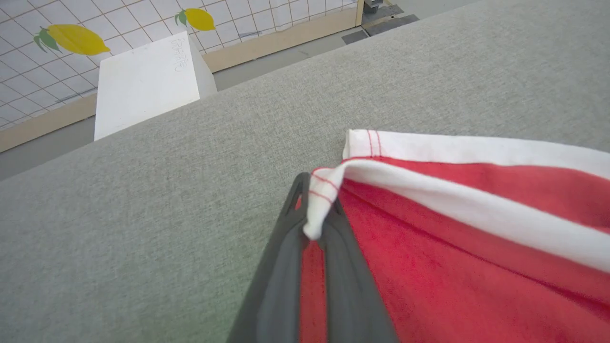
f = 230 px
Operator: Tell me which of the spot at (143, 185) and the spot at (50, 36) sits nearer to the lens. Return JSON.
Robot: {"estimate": "spot at (143, 185)"}
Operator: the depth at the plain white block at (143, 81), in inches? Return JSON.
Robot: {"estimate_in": 17.7}
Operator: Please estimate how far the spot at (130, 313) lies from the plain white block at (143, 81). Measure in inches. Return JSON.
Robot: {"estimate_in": 18.6}
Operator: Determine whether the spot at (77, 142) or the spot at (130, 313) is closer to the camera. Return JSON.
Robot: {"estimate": "spot at (130, 313)"}
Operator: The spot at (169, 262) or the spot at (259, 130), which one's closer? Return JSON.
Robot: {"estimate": "spot at (169, 262)"}
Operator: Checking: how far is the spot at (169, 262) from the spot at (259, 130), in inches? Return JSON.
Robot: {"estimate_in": 3.4}
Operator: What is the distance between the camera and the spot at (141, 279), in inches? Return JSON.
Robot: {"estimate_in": 4.5}
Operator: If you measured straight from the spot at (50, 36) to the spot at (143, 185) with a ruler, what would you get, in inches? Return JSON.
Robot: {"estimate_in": 21.3}
